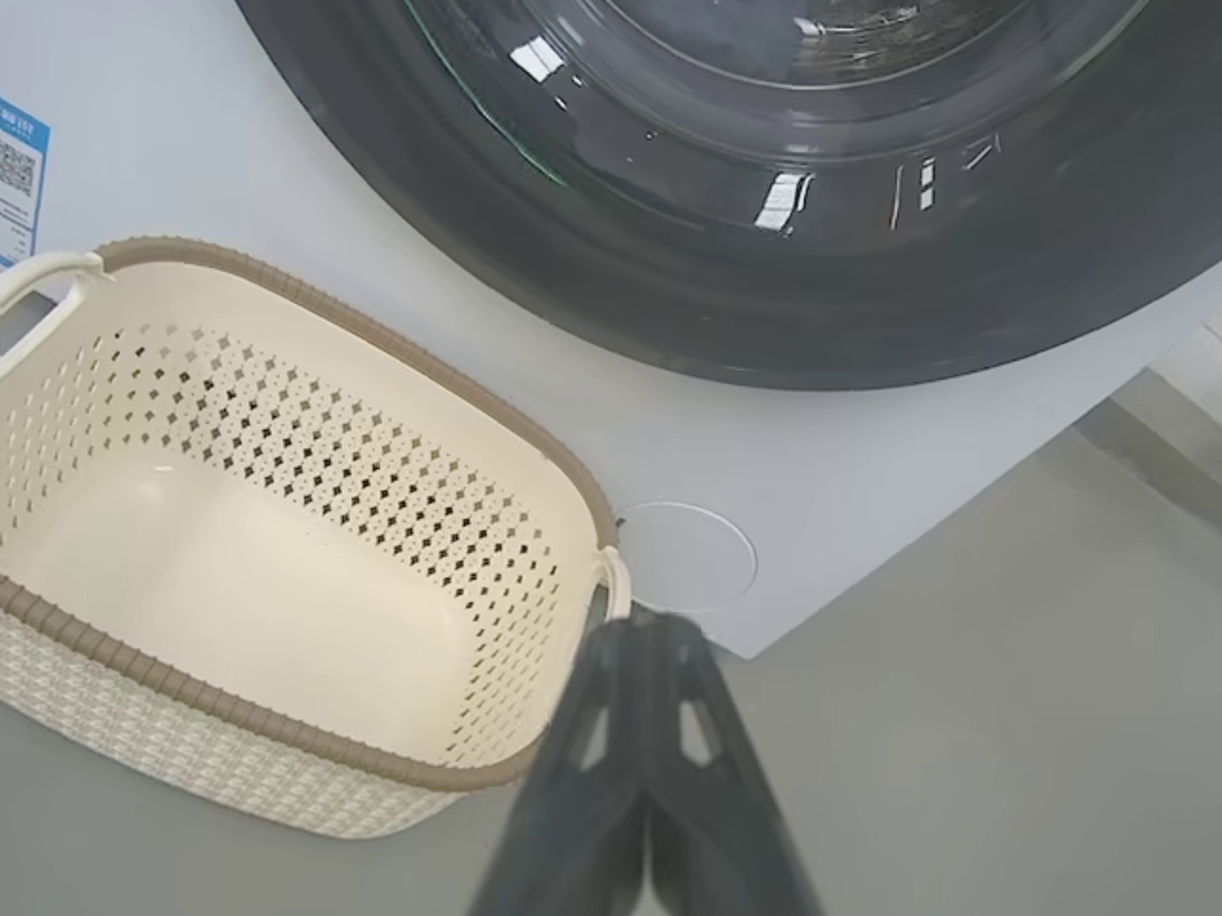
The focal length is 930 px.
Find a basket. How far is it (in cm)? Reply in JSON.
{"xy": [261, 538], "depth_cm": 52.7}
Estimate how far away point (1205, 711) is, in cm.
108.1
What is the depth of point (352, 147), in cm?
38.9
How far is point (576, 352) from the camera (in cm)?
49.0
